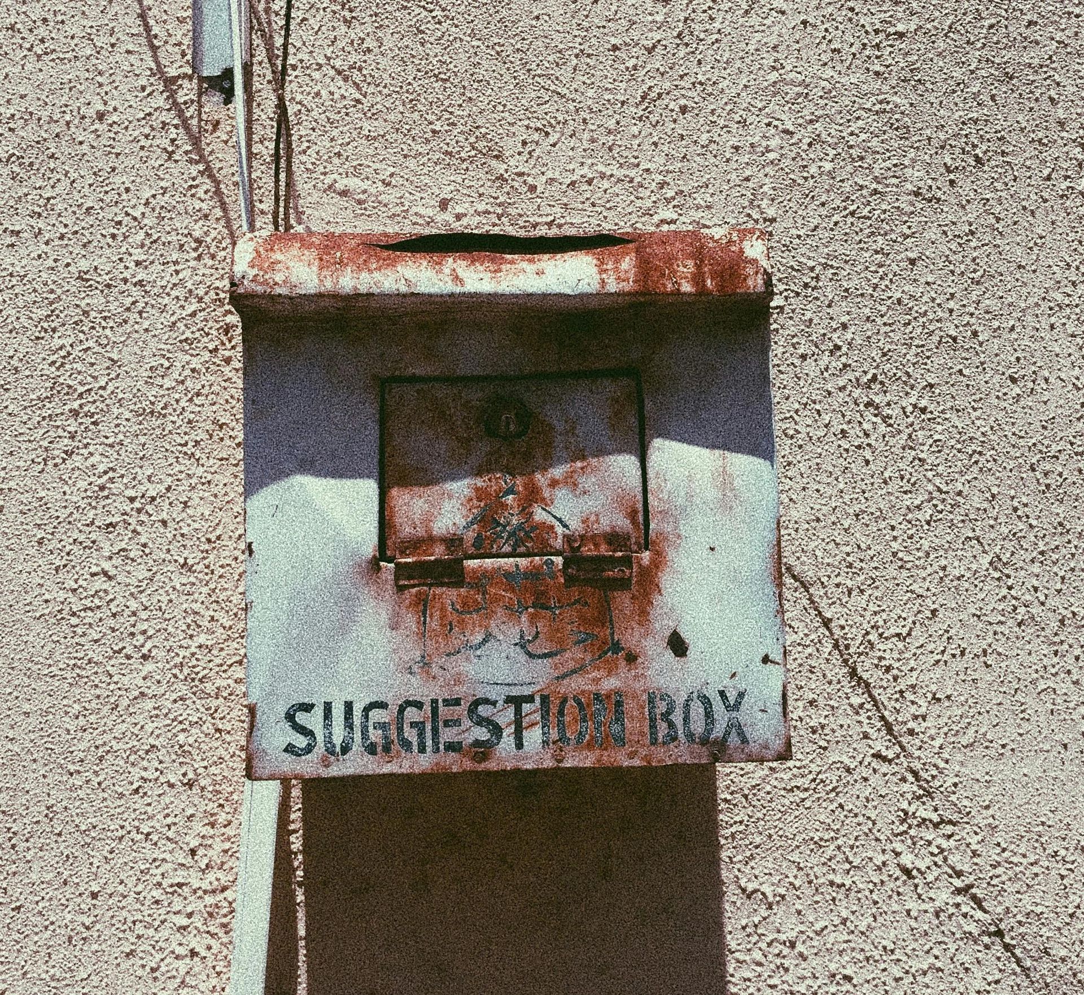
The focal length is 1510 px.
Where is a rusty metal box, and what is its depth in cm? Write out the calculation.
Pixel: (510, 503)
Edges: (232, 295), (783, 681)
Apparent span = sqrt((783 - 232)**2 + (681 - 295)**2) = 673 px
True span ~ 37.0 cm
Distance from the camera = focal length * true span / apparent span = 1510 * 37.0 / 673 = 83.0 cm
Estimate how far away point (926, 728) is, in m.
0.980
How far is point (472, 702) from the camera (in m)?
0.824
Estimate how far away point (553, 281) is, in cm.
82.3
